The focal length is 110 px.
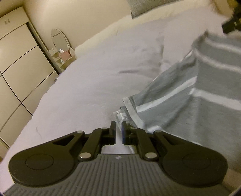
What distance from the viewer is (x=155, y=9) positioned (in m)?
0.538

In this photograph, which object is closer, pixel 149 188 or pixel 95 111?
pixel 149 188

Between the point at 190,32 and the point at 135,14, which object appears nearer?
the point at 190,32

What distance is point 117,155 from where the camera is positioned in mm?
62

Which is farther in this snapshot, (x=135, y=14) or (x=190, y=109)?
(x=135, y=14)

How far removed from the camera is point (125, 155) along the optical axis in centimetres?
6.2

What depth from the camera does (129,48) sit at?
1.386 ft

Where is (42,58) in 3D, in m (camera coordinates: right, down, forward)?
(-1.353, -0.668, 1.528)

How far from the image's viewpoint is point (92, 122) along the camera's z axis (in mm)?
214

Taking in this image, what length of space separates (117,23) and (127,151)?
92.7 centimetres

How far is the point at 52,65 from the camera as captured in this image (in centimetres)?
168.2

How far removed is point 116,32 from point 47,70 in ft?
4.920

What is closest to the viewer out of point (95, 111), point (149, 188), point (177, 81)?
point (149, 188)

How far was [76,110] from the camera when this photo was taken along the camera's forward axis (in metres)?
0.270

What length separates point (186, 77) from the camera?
15.4 centimetres

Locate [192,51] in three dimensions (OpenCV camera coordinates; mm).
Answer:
(143, -89, 173)

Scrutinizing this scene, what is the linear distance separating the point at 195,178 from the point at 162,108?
4.53 inches

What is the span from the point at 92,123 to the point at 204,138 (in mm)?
190

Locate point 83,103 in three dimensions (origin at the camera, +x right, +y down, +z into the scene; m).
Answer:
(-0.093, 0.015, 0.274)

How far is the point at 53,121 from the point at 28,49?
1.867 metres

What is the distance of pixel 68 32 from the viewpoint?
3.763ft

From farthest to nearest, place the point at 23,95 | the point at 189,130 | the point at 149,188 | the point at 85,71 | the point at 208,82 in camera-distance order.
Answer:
the point at 23,95, the point at 85,71, the point at 208,82, the point at 189,130, the point at 149,188

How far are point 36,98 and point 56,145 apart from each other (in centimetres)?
193.1
